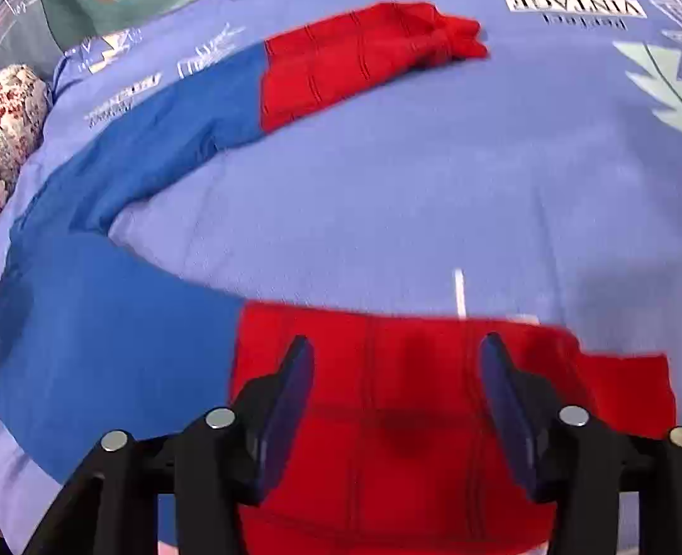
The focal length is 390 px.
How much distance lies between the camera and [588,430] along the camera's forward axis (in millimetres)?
66

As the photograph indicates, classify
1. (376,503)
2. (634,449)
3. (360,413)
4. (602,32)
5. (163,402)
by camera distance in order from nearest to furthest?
(634,449)
(376,503)
(360,413)
(163,402)
(602,32)

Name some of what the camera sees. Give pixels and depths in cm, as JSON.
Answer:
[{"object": "lavender printed bedsheet", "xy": [468, 187], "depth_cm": 22.4}]

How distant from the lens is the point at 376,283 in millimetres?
211

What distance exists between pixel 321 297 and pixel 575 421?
0.16m

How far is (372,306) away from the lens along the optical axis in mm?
205

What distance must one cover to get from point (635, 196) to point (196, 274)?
293 mm

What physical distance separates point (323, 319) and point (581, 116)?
22.9 centimetres

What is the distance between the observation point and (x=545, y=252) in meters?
0.19

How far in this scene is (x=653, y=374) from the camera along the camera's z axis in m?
0.12

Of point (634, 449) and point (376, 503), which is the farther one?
point (376, 503)

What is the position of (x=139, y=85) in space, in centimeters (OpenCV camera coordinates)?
(-29.5, -25.7, 44.6)

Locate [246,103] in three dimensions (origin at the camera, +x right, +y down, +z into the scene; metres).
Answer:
(-0.089, -0.153, 0.319)

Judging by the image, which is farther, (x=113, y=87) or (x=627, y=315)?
(x=113, y=87)

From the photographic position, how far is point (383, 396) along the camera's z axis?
0.548 feet

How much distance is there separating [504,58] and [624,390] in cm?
28.4

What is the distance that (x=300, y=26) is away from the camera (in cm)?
34.4

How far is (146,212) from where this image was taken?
324 mm
